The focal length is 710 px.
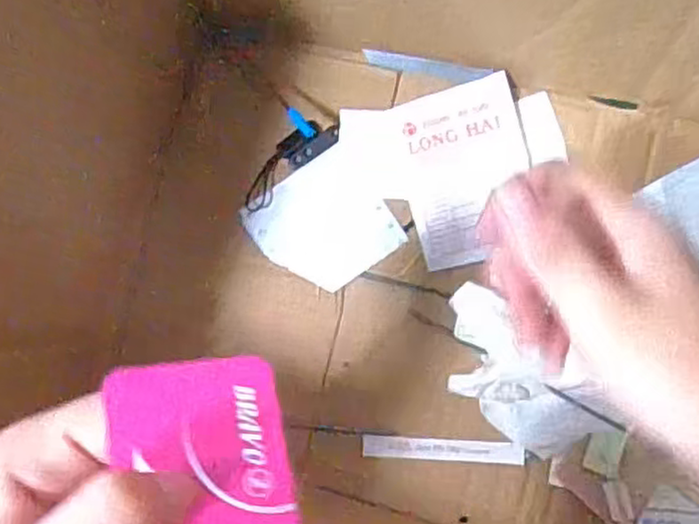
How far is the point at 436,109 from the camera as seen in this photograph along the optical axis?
1.335ft

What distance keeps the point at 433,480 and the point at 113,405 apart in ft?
0.894

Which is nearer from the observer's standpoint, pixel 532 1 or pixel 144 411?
pixel 144 411

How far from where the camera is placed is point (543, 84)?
40.3 centimetres

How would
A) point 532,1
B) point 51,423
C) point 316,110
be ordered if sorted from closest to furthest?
point 51,423 < point 532,1 < point 316,110

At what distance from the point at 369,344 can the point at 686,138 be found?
0.209m

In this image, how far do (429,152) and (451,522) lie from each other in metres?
0.211

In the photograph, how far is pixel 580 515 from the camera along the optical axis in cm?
39.4

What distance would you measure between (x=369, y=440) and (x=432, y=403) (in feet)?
0.137

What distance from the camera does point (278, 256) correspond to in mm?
417

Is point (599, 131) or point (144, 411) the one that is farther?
point (599, 131)

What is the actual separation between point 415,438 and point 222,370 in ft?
0.791

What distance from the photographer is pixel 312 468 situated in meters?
0.403

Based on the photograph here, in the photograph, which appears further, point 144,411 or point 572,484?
point 572,484

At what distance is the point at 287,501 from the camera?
18.1 centimetres

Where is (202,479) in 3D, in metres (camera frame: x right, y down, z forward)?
(-0.036, 0.054, 0.175)

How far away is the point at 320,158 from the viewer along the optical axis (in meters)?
0.417

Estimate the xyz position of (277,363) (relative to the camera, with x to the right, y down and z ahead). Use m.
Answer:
(-0.042, 0.059, 0.409)

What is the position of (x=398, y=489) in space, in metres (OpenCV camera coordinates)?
(0.028, 0.130, 0.407)

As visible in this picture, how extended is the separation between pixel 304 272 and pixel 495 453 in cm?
14.9

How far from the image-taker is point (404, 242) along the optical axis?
0.414 m

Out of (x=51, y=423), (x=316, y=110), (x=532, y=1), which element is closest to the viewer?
(x=51, y=423)

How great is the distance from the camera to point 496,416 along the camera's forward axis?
0.399m
